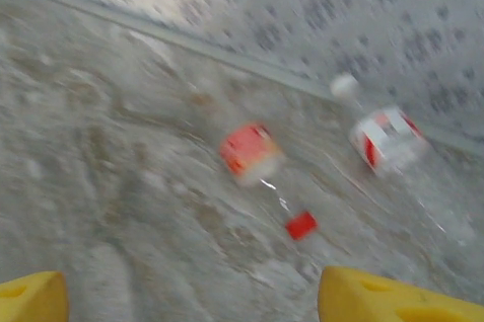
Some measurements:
[request] Shove the red-capped bottle at pixel (254,155) away from the white-capped bottle at pixel (382,139): does it go left or right in this picture?
[reply] left
[request] Which way, left or right in the camera view, would the red-capped bottle at pixel (254,155) need to slide to close the horizontal gap with the white-capped bottle at pixel (382,139)?
[reply] right
